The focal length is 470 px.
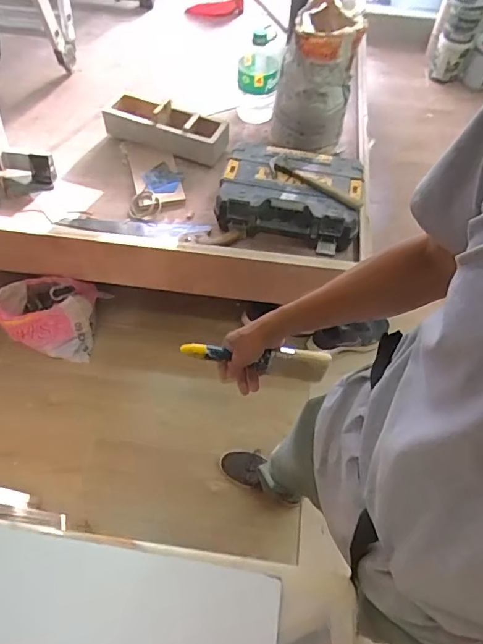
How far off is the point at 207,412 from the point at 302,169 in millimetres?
773

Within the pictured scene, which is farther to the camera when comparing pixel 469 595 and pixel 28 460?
pixel 28 460

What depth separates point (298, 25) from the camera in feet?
3.968

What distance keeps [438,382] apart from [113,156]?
1.388 meters

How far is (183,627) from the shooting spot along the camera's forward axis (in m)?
0.492

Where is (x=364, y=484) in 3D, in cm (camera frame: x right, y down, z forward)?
(11.6, 15.4, 44.0)

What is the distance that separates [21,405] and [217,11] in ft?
4.770

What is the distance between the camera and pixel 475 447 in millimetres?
276

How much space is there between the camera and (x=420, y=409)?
1.166 ft

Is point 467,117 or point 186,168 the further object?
point 467,117

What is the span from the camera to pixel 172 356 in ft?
5.472

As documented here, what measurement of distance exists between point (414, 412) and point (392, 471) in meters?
0.050

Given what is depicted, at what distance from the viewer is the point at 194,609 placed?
502 mm

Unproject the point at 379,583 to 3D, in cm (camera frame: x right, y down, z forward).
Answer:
(13.9, 26.4, 46.9)

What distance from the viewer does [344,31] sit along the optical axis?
48.58 inches

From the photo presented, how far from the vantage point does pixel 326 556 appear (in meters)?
1.020

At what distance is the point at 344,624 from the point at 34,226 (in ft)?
4.005

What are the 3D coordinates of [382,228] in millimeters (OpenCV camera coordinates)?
(596, -397, 1972)

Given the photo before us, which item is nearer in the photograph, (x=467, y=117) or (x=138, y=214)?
(x=138, y=214)

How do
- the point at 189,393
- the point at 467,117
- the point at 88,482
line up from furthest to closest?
the point at 467,117
the point at 189,393
the point at 88,482

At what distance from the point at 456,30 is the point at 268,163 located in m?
1.480

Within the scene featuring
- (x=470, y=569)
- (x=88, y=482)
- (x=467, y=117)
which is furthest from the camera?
(x=467, y=117)

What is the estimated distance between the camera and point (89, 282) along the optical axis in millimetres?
1465
